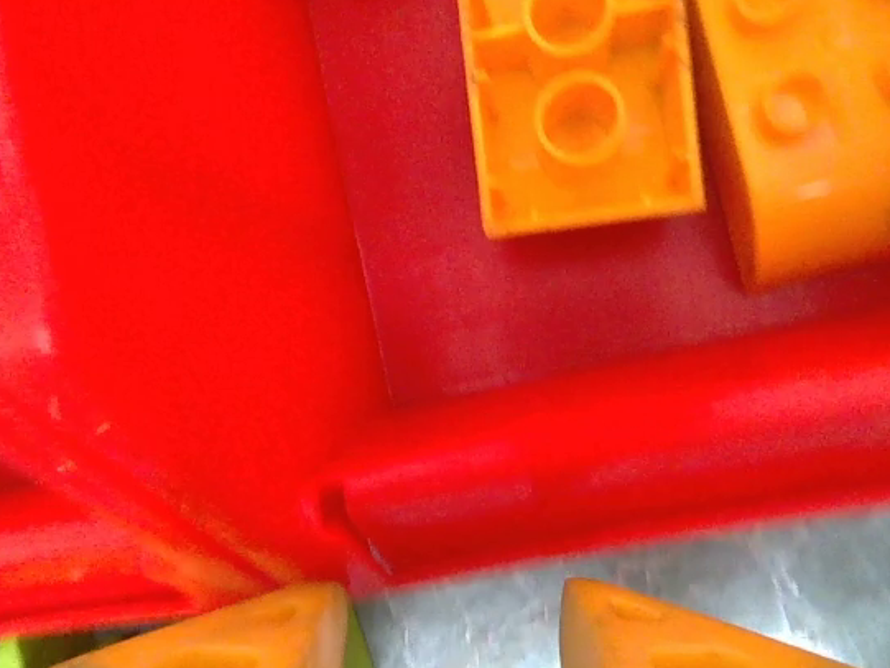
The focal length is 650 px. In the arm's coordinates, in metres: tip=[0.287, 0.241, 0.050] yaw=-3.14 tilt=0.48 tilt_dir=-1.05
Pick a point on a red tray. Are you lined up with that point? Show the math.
Red tray: at (158, 158)
Going straight down, the gripper lands at: (496, 542)
Offset right in the picture ≈ -0.024 m
Offset up in the picture ≈ 0.058 m
Picture right, in the arm's axes = (cos(yaw), sin(yaw)) = (cos(-3.14), sin(-3.14)) = (-1.000, -0.002)
Picture up, in the arm's axes = (-sin(yaw), cos(yaw)) = (0.002, -1.000)
Move = offset right * picture right + offset up * picture up = -0.024 * (-1.000, -0.002) + 0.058 * (0.002, -1.000) = (0.024, -0.058) m
New position = tip + move = (0.287, 0.241) + (0.024, -0.058) = (0.311, 0.183) m
Distance to move = sqrt(0.024^2 + (-0.058)^2) = 0.063 m
Lined up (within 0.02 m)? 0.063 >= 0.02, so no
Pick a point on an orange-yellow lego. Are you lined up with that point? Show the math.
Orange-yellow lego: at (579, 61)
Going straight down, the gripper lands at: (496, 542)
Offset right in the picture ≈ 0.017 m
Offset up in the picture ≈ 0.080 m
Picture right, in the arm's axes = (cos(yaw), sin(yaw)) = (cos(-3.14), sin(-3.14)) = (-1.000, -0.002)
Picture up, in the arm's axes = (-sin(yaw), cos(yaw)) = (0.002, -1.000)
Move = offset right * picture right + offset up * picture up = 0.017 * (-1.000, -0.002) + 0.080 * (0.002, -1.000) = (-0.017, -0.080) m
New position = tip + move = (0.287, 0.241) + (-0.017, -0.080) = (0.270, 0.161) m
Distance to move = sqrt((-0.017)^2 + (-0.080)^2) = 0.082 m
Lined up (within 0.02 m)? 0.082 >= 0.02, so no
